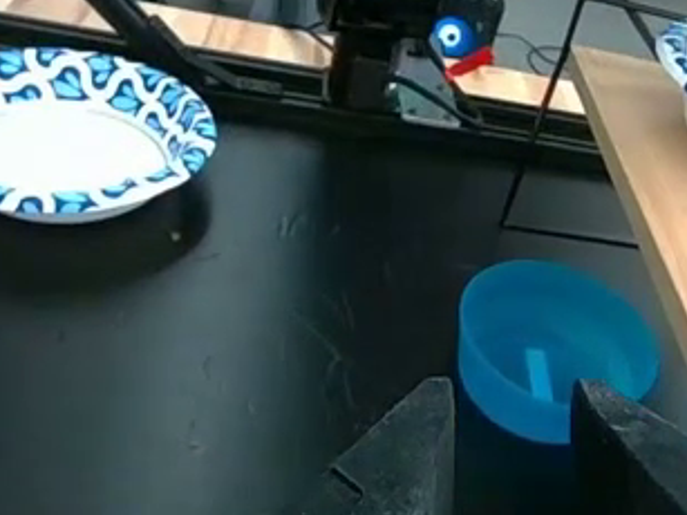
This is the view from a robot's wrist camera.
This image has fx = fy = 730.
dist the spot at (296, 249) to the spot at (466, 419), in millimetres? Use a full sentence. The distance of the spot at (296, 249) from the spot at (466, 419) is about 165mm.
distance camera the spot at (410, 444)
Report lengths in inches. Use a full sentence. The spot at (410, 444) sits 3.1in from the camera.
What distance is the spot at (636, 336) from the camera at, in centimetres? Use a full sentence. In camera coordinates, the spot at (636, 336) has a depth of 40.4cm.
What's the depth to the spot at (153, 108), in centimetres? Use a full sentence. The spot at (153, 108) has a depth from the camera of 54.6cm.
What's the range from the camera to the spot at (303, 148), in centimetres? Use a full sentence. From where the picture was taken, the spot at (303, 148) is about 58.6cm away.
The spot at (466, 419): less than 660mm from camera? yes
